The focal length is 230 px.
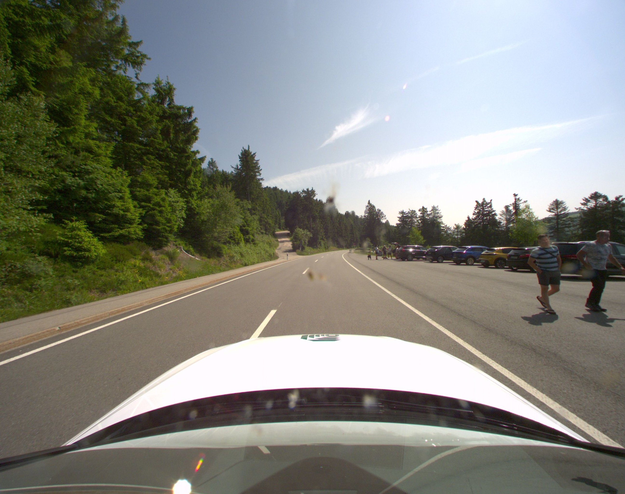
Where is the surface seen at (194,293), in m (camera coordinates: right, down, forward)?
(-4.35, 1.69, 8.33)

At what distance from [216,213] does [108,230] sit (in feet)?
32.9

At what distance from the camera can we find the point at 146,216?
535 inches

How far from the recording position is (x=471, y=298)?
6540 mm

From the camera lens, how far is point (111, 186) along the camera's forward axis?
11.6 metres

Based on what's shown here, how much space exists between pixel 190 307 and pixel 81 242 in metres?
6.05

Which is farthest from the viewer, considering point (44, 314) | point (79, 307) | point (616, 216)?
point (616, 216)

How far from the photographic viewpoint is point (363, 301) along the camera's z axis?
647cm

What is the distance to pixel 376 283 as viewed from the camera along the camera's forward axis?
960 centimetres

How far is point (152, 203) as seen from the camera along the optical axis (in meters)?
14.1

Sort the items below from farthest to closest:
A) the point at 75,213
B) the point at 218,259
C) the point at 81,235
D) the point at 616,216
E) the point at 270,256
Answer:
the point at 616,216
the point at 270,256
the point at 218,259
the point at 75,213
the point at 81,235

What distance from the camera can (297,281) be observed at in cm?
1040

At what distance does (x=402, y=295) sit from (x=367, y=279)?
364cm

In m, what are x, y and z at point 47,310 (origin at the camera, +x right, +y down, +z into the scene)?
(-7.33, 1.74, 6.35)

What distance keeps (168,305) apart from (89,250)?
16.1ft

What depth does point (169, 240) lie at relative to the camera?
47.5 ft

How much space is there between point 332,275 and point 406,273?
4080 millimetres

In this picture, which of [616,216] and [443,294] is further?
[616,216]

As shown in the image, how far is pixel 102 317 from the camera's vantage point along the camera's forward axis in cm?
533

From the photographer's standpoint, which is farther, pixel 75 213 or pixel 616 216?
pixel 616 216

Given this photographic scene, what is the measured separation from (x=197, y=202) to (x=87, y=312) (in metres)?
17.5

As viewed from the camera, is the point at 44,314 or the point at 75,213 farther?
the point at 75,213

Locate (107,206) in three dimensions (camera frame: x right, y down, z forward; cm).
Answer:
(-1011, -188, 1132)
